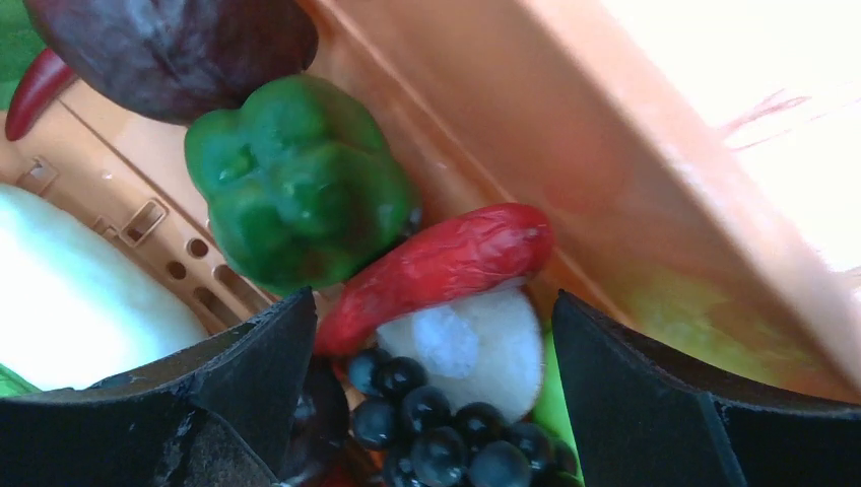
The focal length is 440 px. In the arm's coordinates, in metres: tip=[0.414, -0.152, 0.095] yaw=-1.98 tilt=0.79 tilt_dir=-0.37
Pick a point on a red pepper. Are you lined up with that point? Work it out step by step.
Red pepper: at (464, 258)
Where the gripper would land if lowered straight down: (434, 298)
Gap right in the image ≈ 0.009 m
Gap up in the image ≈ 0.017 m
Image right, in the arm's axes = (cos(yaw), sin(yaw)) = (cos(-1.98), sin(-1.98)) = (-0.398, -0.917)
Image up, in the arm's axes = (-sin(yaw), cos(yaw)) = (0.917, -0.398)
Move = gap right × image right + gap up × image up = 0.009 × (-0.398, -0.917) + 0.017 × (0.917, -0.398) = (0.012, -0.015) m
Target = tip + move = (0.414, -0.152) + (0.012, -0.015) = (0.426, -0.167) m
Length of the move = √(0.012² + (-0.015)²) = 0.019 m
Lined up (within 0.02 m)? 0.019 < 0.02, so yes
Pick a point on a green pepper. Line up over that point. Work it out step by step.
Green pepper: at (300, 178)
Where the gripper would land if lowered straight down: (434, 298)
Gap right in the image ≈ -0.035 m
Gap up in the image ≈ 0.038 m
Image right, in the arm's axes = (cos(yaw), sin(yaw)) = (cos(-1.98), sin(-1.98)) = (-0.398, -0.917)
Image up, in the arm's axes = (-sin(yaw), cos(yaw)) = (0.917, -0.398)
Move = gap right × image right + gap up × image up = -0.035 × (-0.398, -0.917) + 0.038 × (0.917, -0.398) = (0.049, 0.017) m
Target = tip + move = (0.414, -0.152) + (0.049, 0.017) = (0.463, -0.135) m
Length of the move = √(0.049² + 0.017²) = 0.052 m
Lined up before the move (within 0.02 m)? 0.052 ≥ 0.02, so no
